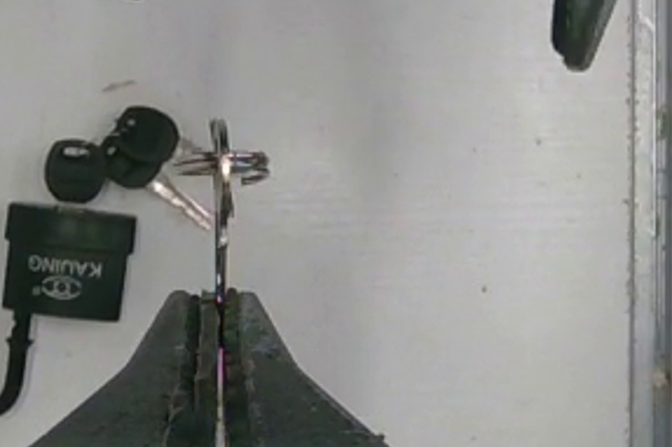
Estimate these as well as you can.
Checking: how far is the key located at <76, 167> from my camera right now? 41 cm
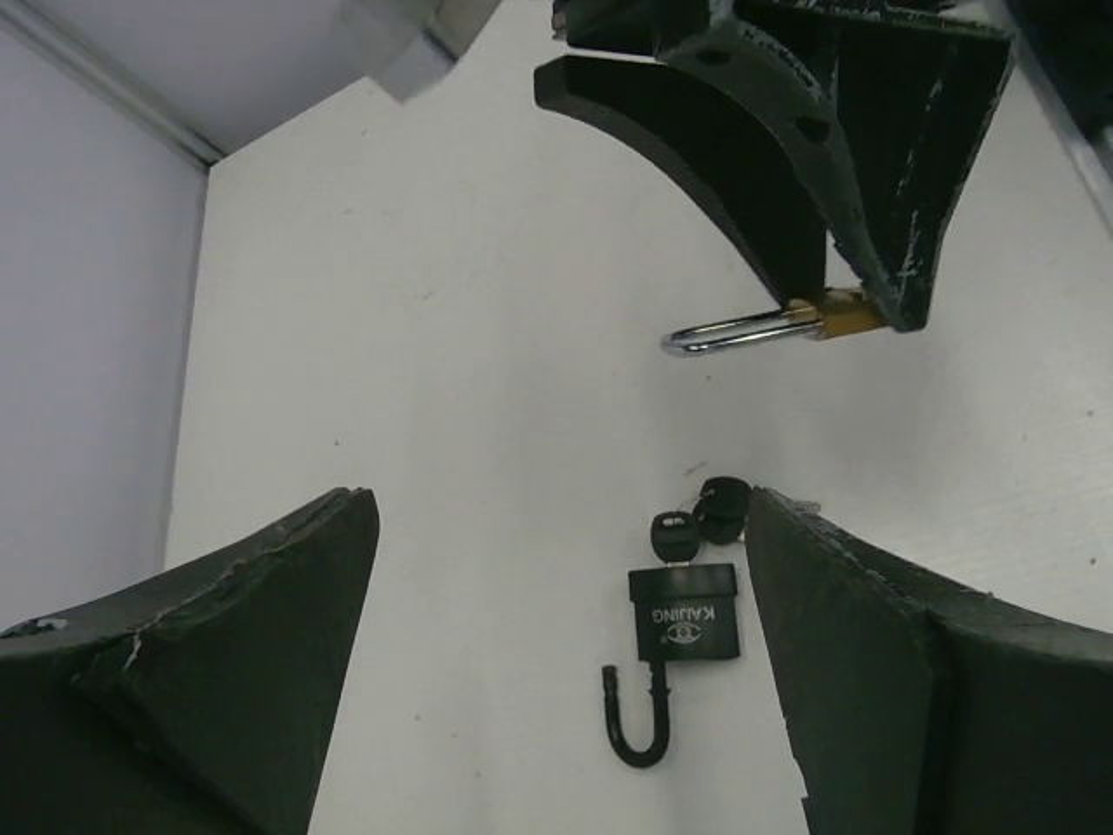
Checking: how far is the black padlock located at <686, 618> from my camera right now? 35 cm
